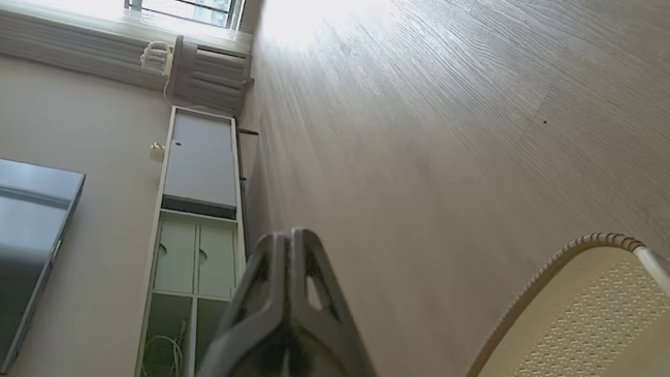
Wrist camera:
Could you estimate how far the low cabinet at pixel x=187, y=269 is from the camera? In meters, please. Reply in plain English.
The low cabinet at pixel x=187, y=269 has a depth from the camera of 1.677 meters.
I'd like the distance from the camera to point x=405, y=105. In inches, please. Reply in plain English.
Relative to the camera, point x=405, y=105 sits at a depth of 45.2 inches.
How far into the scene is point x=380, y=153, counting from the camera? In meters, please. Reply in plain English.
Measured from the camera, point x=380, y=153 is 1.233 meters away.
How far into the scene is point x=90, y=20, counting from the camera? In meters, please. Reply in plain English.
In camera coordinates, point x=90, y=20 has a depth of 3.176 meters.
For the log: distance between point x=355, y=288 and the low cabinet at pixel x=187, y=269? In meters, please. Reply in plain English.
The direct distance between point x=355, y=288 and the low cabinet at pixel x=187, y=269 works out to 0.688 meters.
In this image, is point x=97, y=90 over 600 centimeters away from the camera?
Nope.
